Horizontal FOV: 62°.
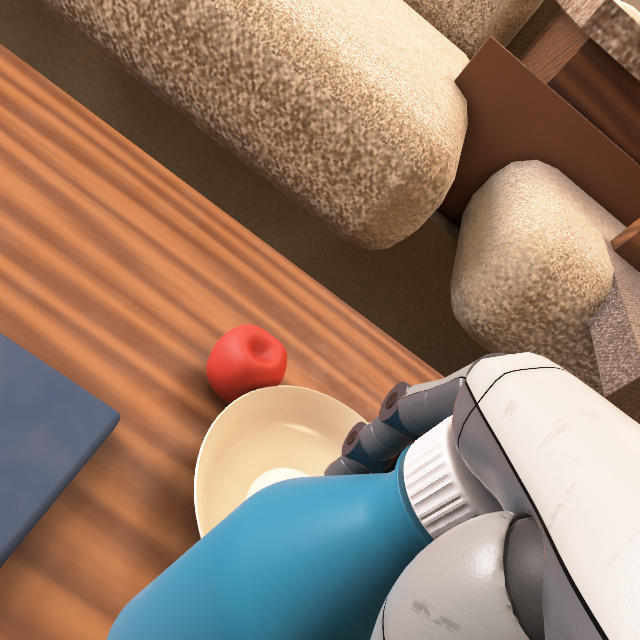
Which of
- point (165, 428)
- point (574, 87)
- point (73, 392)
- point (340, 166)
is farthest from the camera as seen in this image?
point (574, 87)

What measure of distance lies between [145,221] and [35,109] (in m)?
0.203

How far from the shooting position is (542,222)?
0.851m

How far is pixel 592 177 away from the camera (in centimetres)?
109.1

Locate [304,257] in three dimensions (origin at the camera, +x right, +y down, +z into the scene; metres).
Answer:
(-0.039, -0.155, 1.324)

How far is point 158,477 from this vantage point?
465 millimetres

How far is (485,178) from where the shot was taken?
3.782 feet

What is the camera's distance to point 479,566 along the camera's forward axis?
8.8cm

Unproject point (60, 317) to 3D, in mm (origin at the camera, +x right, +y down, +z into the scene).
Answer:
(-248, -2, 508)

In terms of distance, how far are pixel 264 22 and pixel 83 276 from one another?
1.465 feet

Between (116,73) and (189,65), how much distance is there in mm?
535

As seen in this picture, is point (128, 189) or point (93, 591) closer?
point (93, 591)

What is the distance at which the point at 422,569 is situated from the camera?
0.097 meters

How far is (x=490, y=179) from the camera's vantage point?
1.134 metres

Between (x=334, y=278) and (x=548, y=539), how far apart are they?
4.125 ft

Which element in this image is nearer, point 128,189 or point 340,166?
point 128,189

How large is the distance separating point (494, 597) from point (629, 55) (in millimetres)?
1135

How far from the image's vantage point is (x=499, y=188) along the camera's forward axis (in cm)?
104.6

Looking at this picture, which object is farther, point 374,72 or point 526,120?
point 526,120

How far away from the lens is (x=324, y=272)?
1.332 m

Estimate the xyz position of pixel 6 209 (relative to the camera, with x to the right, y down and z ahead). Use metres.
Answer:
(-0.324, -0.114, 0.550)

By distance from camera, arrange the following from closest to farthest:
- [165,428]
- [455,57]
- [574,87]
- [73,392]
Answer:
[73,392] → [165,428] → [574,87] → [455,57]

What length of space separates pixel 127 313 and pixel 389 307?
34.11 inches
